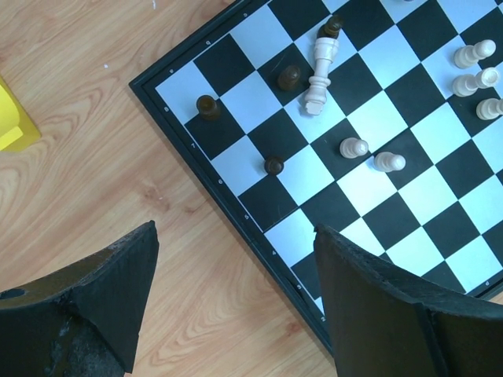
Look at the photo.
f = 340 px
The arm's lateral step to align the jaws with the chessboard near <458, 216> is 17.9 centimetres to the right.
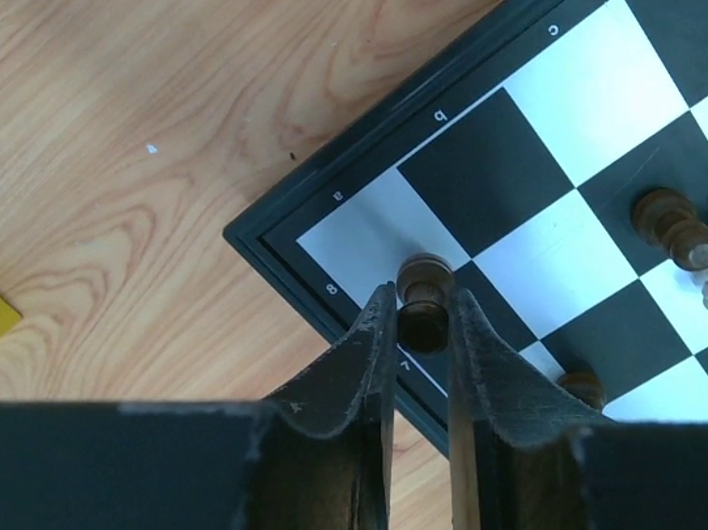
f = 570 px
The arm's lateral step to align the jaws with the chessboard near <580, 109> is 4.1 centimetres to the right.
